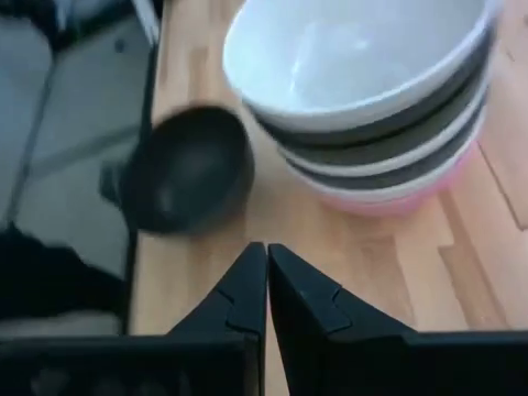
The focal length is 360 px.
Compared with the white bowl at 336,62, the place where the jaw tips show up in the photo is lower.
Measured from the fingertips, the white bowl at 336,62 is 21.6 cm away.
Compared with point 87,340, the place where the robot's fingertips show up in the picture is higher.
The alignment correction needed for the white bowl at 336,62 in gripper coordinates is 6.3 cm right and 5.6 cm up.
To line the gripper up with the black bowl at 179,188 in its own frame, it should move 8.0 cm left and 7.8 cm down.
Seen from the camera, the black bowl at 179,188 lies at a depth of 40.4 cm.
